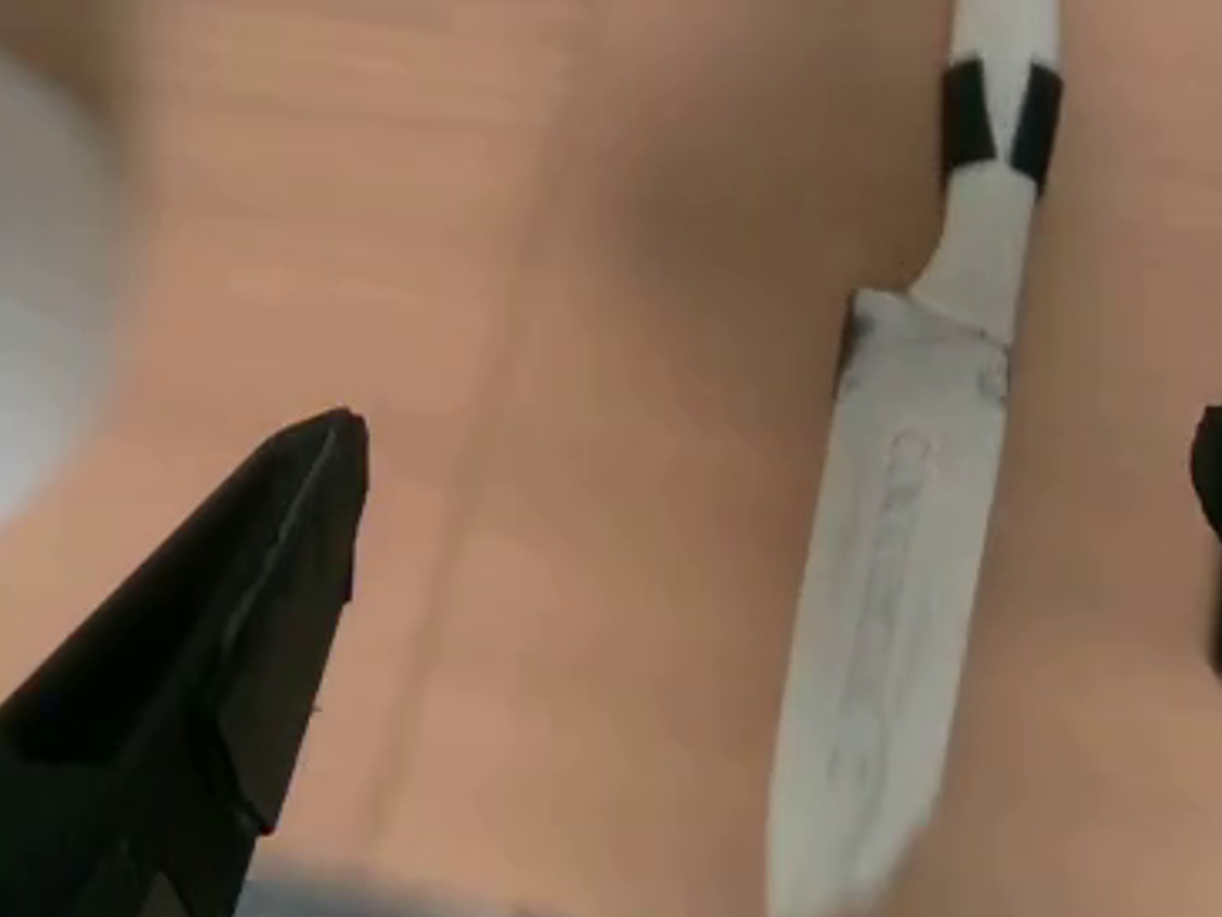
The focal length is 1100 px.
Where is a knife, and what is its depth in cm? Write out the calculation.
Pixel: (924, 361)
Endpoints: (834, 416), (999, 444)
Size in the image = √((999 - 834)² + (444 - 416)²) = 167 px
True size ≈ 4.6 cm
Distance from the camera = focal length · true size / size in the image = 1100 · 4.6 / 167 = 30.3 cm
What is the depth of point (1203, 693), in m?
0.293
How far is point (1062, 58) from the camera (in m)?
0.345
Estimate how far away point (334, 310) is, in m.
0.339
